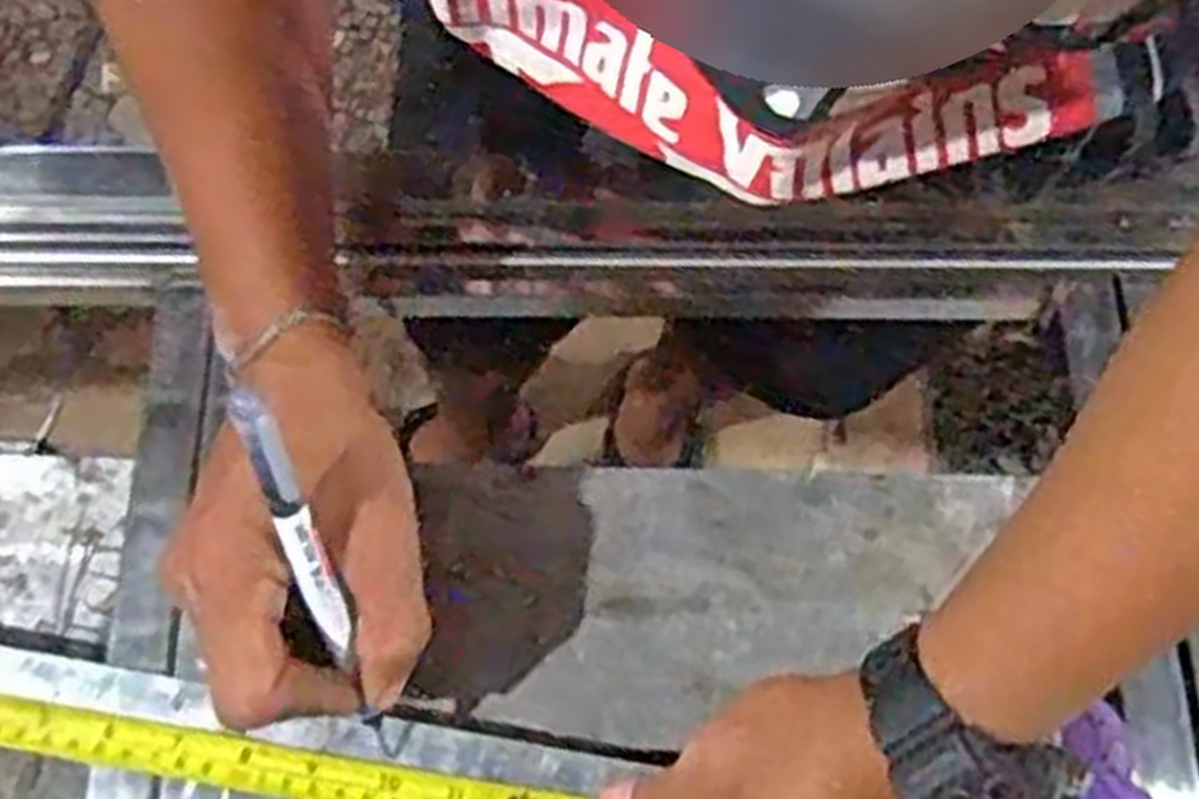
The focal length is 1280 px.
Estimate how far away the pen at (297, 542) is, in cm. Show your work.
Opposite edges: (232, 378), (354, 668)
Physical size parallel to the image plane ≈ 10.3 cm
Apparent size = √((354 - 232)² + (668 - 378)²) = 315 px
Depth = focal length × physical size / apparent size = 1280 × 10.3 / 315 = 41.9 cm
